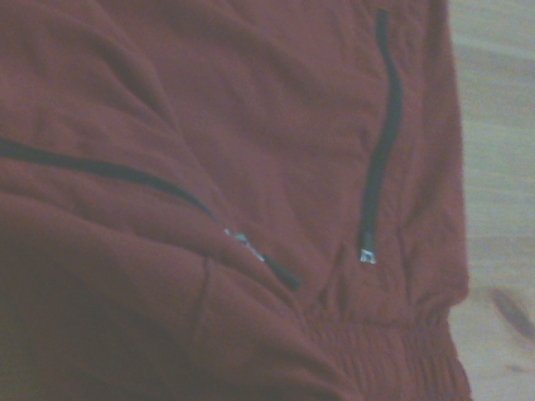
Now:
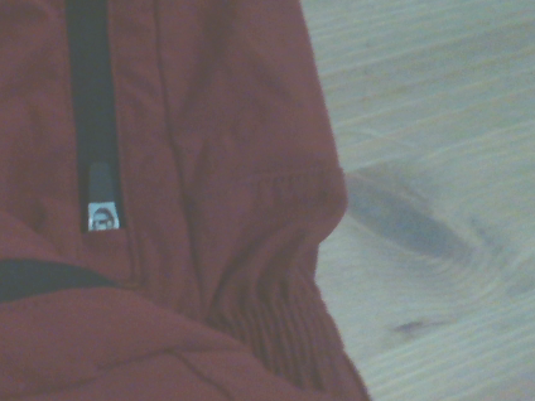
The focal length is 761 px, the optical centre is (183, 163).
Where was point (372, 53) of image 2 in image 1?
[513, 231]
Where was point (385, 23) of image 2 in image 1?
[520, 217]
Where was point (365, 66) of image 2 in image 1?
[509, 236]
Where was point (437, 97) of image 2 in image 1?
out of view
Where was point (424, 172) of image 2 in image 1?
[528, 296]
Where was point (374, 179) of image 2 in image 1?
[507, 293]
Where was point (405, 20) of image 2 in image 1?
[528, 219]
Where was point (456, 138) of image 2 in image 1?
out of view
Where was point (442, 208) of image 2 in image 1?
[533, 317]
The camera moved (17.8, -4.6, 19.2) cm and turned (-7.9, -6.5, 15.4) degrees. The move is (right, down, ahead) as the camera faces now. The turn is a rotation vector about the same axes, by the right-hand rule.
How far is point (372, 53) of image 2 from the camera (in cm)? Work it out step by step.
In image 1: (513, 231)
Lens distortion: small
Without the rotation = (513, 231) rotated by (7.9, 6.5, -15.4) degrees = (615, 20)
Disparity in x = 615 - 372 = 243 px
Pixels from centre = 615 - 183 = 432 px
Depth = (focal length * move right - pixels from centre * move ahead) / disparity = (761 * 17.8 - 432 * 19.2) / 243 = (13545.8 - 8294.4) / 243 = 5251.4 / 243 = 21.6 cm
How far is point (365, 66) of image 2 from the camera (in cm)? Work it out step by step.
In image 1: (509, 236)
Lens distortion: small
Without the rotation = (509, 236) rotated by (7.9, 6.5, -15.4) degrees = (612, 26)
Disparity in x = 612 - 365 = 247 px
Pixels from centre = 612 - 183 = 429 px
Depth = (focal length * move right - pixels from centre * move ahead) / disparity = (761 * 17.8 - 429 * 19.2) / 247 = (13545.8 - 8236.8) / 247 = 5309 / 247 = 21.5 cm
